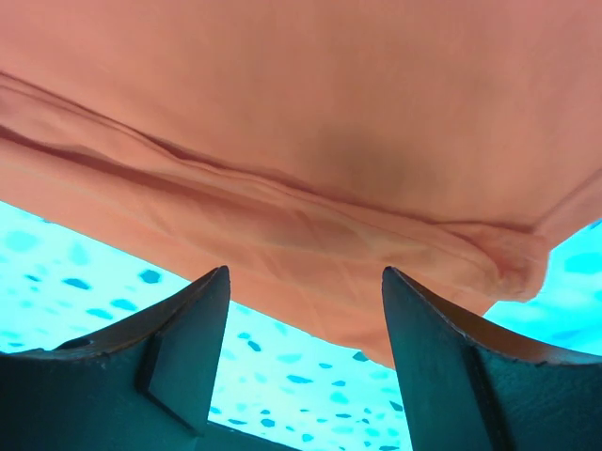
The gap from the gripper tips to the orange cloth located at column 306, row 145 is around 5 cm.
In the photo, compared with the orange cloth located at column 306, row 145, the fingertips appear lower.
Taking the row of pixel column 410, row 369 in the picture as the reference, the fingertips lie above it.
